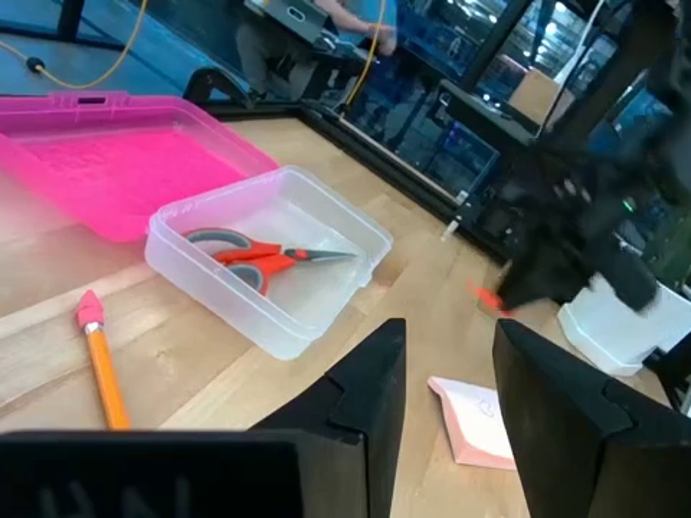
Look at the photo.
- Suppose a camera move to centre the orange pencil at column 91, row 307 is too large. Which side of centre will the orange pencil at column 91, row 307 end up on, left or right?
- Right
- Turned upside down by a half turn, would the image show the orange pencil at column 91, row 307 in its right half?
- Yes
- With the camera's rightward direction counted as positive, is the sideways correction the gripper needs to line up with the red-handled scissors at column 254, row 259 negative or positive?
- Negative
